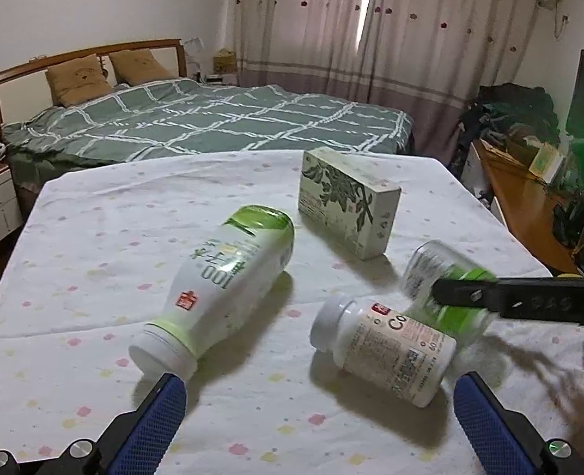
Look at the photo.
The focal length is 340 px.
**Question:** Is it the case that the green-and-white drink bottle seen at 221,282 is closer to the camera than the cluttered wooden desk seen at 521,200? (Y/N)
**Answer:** Y.

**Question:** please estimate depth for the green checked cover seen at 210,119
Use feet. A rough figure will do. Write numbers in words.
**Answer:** Five feet.

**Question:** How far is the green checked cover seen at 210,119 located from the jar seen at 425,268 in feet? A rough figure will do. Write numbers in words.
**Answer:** Five feet.

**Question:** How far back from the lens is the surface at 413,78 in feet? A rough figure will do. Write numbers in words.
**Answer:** Nine feet.

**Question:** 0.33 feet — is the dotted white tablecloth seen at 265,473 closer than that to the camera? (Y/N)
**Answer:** N.

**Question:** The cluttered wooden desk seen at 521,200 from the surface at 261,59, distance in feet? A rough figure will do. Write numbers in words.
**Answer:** Nine feet.

